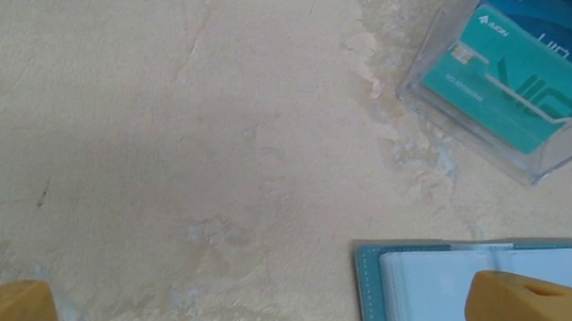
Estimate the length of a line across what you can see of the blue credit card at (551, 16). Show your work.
Physical size ≈ 2.5 cm
Edge pixels: (538, 39), (562, 1)
Size in pixels = sqrt((562 - 538)^2 + (39 - 1)^2) = 45 px
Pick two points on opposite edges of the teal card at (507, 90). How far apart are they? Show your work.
Physical size ≈ 5.7 cm
Edge pixels: (483, 126), (540, 43)
Size in pixels = sqrt((540 - 483)^2 + (126 - 43)^2) = 101 px
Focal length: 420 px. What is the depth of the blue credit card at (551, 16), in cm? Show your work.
Depth = focal length * physical size / size in pixels = 420 * 2.5 / 45 = 23.3 cm
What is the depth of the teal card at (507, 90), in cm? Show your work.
Depth = focal length * physical size / size in pixels = 420 * 5.7 / 101 = 23.7 cm
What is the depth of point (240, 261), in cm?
20.3
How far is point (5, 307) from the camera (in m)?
0.079
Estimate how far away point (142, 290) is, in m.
0.187
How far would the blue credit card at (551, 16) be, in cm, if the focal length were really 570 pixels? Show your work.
Depth = focal length * physical size / size in pixels = 570 * 2.5 / 45 = 31.7 cm
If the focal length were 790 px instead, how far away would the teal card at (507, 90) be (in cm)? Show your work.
Depth = focal length * physical size / size in pixels = 790 * 5.7 / 101 = 44.6 cm
